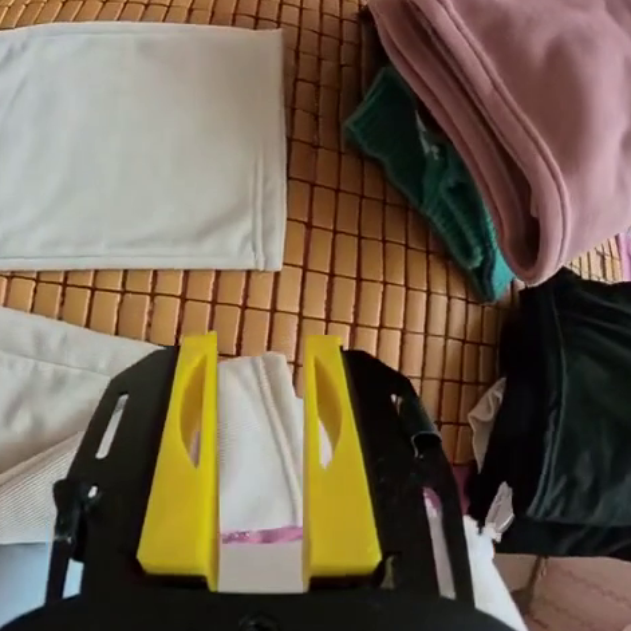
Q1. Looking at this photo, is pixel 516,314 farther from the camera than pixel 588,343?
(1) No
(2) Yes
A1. 2

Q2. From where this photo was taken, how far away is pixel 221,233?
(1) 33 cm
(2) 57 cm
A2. 1

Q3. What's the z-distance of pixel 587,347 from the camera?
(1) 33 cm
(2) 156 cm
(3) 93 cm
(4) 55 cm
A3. 1

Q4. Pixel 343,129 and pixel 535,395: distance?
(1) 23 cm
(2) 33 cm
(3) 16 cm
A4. 2

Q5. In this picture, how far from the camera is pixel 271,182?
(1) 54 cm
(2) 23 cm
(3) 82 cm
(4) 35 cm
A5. 4

